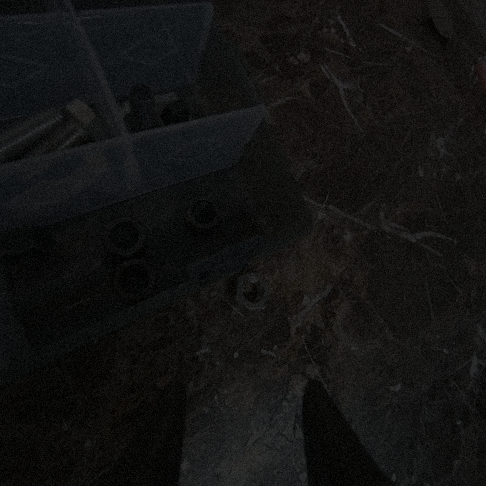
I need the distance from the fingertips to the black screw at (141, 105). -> 144 millimetres
